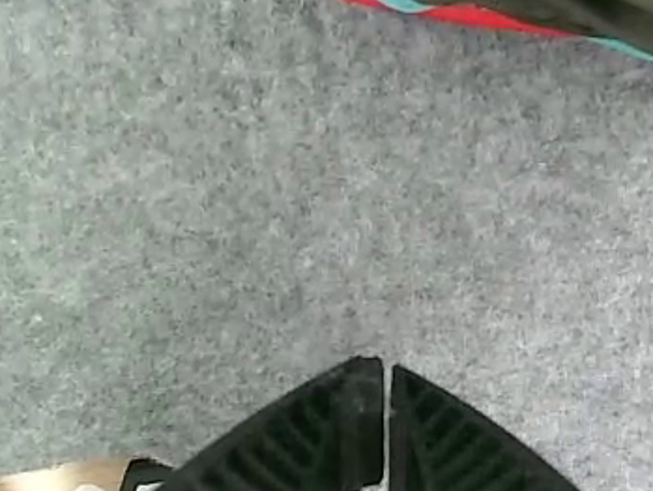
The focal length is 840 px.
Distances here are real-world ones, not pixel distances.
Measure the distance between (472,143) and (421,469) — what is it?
0.407 feet

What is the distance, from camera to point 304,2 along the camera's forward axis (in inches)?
8.19

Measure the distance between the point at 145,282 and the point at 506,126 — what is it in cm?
10.2

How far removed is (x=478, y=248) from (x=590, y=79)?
0.174 ft

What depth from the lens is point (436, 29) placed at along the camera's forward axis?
20.9 centimetres

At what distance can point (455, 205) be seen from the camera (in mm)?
221

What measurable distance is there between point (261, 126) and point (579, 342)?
105 mm

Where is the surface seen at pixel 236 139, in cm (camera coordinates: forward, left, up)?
(21.7, 2.2, 2.7)

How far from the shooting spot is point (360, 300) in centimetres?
22.8

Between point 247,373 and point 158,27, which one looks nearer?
point 158,27

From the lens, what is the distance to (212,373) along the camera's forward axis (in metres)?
0.234

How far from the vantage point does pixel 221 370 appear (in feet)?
0.766

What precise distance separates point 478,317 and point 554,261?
0.026m

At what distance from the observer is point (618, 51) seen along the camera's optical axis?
210 mm

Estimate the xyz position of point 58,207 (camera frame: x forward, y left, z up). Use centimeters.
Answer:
(22.2, 6.6, 1.0)

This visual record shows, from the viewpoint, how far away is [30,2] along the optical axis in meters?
0.210

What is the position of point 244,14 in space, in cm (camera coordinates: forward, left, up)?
(20.9, 2.0, 5.6)

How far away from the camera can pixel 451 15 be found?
202 mm

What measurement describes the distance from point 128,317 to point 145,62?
0.066m
